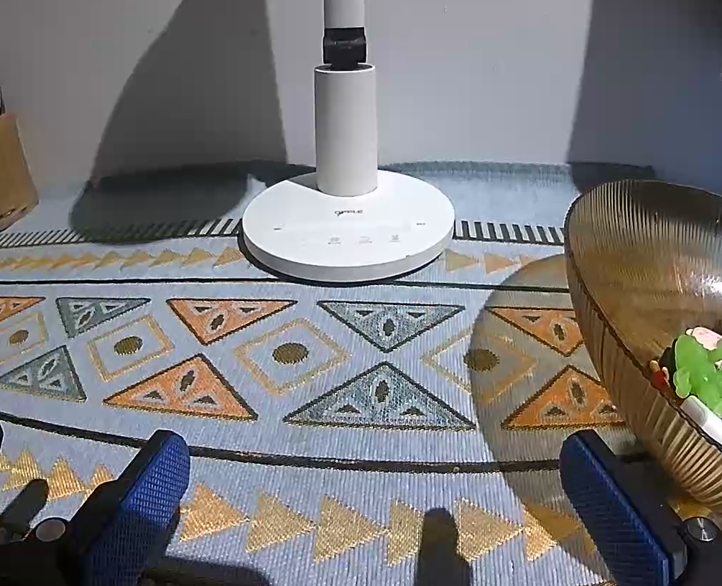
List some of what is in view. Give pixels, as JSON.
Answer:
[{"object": "ribbed amber glass bowl", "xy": [640, 258]}]

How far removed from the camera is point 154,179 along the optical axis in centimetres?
41.8

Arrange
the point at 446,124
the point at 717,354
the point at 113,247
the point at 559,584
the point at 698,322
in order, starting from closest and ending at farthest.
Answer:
the point at 559,584
the point at 717,354
the point at 698,322
the point at 113,247
the point at 446,124

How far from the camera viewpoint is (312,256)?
27.3 centimetres

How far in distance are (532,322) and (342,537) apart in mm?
164

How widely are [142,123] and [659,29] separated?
1.691 ft

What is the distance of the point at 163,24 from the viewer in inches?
12.92

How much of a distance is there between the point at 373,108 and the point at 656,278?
0.24 meters

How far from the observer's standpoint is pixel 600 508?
0.08m

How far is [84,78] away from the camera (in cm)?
35.6

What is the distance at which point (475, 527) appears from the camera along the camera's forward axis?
0.489 ft

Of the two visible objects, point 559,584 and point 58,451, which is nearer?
point 559,584

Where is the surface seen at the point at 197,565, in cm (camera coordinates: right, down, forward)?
(-6.3, 10.2, 13.6)

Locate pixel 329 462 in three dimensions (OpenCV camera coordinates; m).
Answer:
(-0.014, 0.071, 0.176)

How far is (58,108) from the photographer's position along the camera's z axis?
1.223 ft

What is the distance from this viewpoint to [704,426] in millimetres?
124

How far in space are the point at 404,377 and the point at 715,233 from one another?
25.5cm

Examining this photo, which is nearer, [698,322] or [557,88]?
[698,322]
